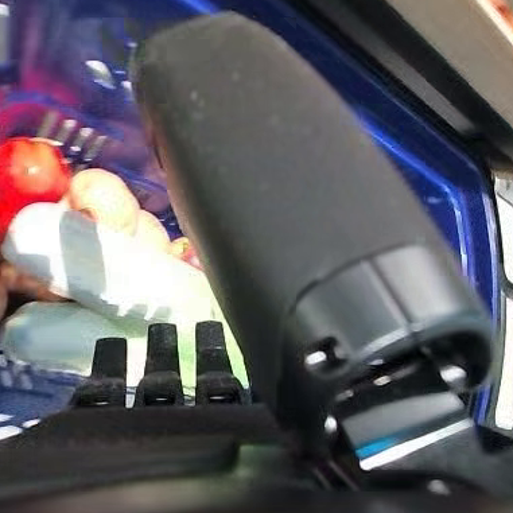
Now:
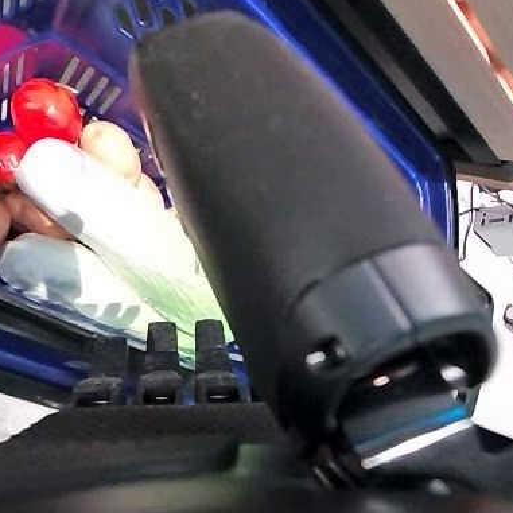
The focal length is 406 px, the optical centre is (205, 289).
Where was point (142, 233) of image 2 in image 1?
[148, 287]
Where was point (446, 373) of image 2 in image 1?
on the gripper
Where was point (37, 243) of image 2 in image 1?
[38, 313]
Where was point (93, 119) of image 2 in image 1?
[81, 167]
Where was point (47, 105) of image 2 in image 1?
[28, 163]
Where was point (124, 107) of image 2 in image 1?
[110, 150]
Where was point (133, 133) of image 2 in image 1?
[127, 176]
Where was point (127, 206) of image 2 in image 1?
[128, 261]
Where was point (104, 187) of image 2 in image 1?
[100, 246]
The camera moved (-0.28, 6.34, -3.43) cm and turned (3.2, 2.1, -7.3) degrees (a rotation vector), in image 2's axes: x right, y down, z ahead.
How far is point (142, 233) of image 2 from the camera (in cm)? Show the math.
In image 1: (148, 287)
Lens distortion: small
With the camera's turn undone = (148, 287) rotated by (-3.2, -2.1, 7.3) degrees = (132, 301)
Disparity in y = 301 - 233 = 68 px
Pixels from centre = 301 - 289 = 12 px
Depth = (focal length × move down - pixels from centre × move ahead) / disparity = (406 × 6.34 - 12 × (-3.43)) / 68 = (2574.04 - (-41.16)) / 68 = 2615.2 / 68 = 38.5 cm
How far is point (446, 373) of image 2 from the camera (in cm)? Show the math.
In image 1: it moves with the camera, so can't triangulate
Estimated depth ≈ 5.4 cm
